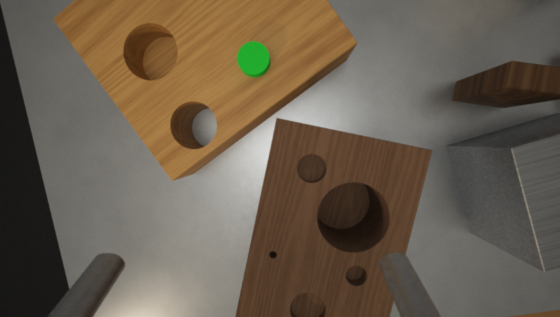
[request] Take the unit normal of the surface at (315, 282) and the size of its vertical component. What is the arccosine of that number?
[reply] approximately 0°
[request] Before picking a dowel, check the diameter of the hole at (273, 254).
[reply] approximately 0.005 m
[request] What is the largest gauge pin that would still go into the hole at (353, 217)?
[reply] approximately 0.043 m
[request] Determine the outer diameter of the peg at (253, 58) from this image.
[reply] approximately 0.021 m
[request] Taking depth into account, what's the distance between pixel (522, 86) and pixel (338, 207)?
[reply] approximately 0.134 m
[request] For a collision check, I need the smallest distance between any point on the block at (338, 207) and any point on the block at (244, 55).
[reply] approximately 0.010 m
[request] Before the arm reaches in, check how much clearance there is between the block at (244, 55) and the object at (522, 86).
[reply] approximately 0.087 m
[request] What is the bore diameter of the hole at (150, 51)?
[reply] approximately 0.038 m
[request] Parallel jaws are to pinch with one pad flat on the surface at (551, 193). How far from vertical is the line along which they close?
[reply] approximately 0°
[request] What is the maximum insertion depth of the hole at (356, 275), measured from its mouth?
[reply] approximately 0.008 m
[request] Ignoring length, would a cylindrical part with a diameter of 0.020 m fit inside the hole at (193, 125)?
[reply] yep
